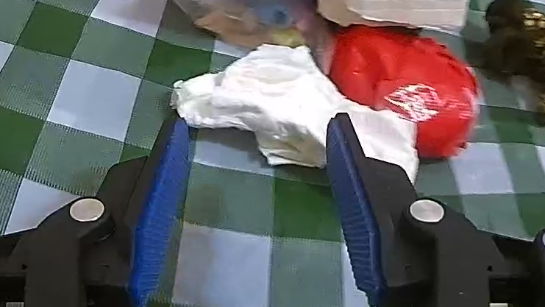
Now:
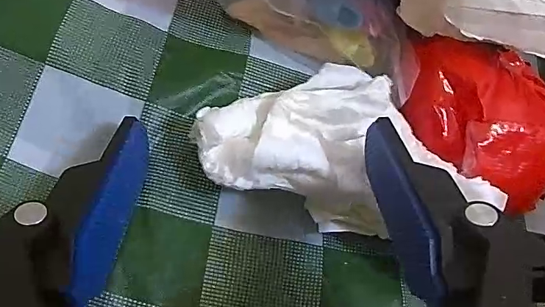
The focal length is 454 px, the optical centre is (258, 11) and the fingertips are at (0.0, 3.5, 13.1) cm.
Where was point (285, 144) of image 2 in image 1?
[234, 92]
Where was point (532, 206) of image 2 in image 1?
[452, 151]
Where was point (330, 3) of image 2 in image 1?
[267, 8]
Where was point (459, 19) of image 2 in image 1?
[360, 8]
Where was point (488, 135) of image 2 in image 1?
[396, 90]
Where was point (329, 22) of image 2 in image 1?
[268, 22]
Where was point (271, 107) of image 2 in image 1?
[224, 74]
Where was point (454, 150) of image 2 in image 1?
[367, 102]
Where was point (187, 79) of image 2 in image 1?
[171, 66]
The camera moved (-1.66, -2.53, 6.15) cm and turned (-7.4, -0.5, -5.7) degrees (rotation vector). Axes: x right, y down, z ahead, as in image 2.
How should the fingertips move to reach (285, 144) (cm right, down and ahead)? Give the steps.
Same point in image 1: (234, 92)
Lens distortion: small
Corrected for the turn = (234, 92) rotated by (7.4, 0.5, 5.7) degrees = (233, 30)
Parallax in y = 30 − 144 = -114 px
Pixels from centre = 30 − 11 = 19 px
Depth = (focal length × move down − pixels from centre × move ahead) / parallax = (454 × (-2.53) − 19 × 6.15) / (-114) = (-1148.62 − 116.85) / (-114) = -1265.47 / (-114) = 11.1 cm
Right of the camera ≈ 0.7 cm
Down from the camera ≈ 3.4 cm
From the fingertips = (right, down, depth) − fingertips = (0.7, 3.4, 11.1) − (0.0, 3.5, 13.1) = (0.7, -0.1, -2.0) cm
Between the fingers? yes
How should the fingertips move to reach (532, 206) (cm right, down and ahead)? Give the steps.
Same point in image 1: (452, 151)
Lens distortion: too large to triangulate
Depth by eye ≈ 13.8 cm
Right of the camera ≈ 10.4 cm
Down from the camera ≈ 7.4 cm
From the fingertips = (right, down, depth) − fingertips = (10.4, 7.4, 13.8) − (0.0, 3.5, 13.1) = (10.4, 3.9, 0.7) cm
Between the fingers? no
